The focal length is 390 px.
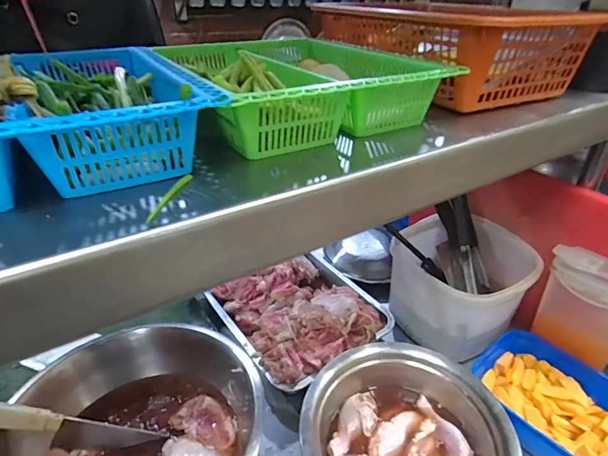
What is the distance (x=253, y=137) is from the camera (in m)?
0.278

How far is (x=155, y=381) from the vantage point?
60.0 cm

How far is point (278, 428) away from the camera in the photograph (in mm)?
588

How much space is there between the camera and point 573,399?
57.3cm

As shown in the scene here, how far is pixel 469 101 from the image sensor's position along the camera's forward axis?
1.253 feet

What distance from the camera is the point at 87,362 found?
1.529 ft

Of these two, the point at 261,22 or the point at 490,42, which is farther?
the point at 261,22

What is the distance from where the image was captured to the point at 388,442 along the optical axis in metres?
0.503

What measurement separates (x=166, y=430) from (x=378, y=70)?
0.529 m

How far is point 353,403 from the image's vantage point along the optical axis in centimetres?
54.9

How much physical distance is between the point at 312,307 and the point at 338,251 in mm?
261

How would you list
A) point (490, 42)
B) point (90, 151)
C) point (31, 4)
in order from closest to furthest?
point (90, 151)
point (490, 42)
point (31, 4)

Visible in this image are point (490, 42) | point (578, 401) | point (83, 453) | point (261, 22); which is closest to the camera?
point (490, 42)

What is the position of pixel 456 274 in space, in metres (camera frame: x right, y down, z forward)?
(0.294, 0.090, 0.739)

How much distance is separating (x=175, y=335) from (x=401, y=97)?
51.2cm

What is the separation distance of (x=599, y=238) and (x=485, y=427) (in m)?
0.355

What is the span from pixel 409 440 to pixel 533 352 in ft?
0.937

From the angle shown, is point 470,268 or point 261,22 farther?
point 261,22

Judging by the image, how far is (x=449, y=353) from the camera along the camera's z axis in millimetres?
661

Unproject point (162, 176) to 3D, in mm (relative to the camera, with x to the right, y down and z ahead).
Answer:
(-91, -33, 255)

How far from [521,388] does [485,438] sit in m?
0.170

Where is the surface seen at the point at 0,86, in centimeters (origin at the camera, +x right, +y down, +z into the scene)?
(-15.9, -7.4, 21.1)

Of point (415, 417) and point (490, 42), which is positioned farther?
point (415, 417)
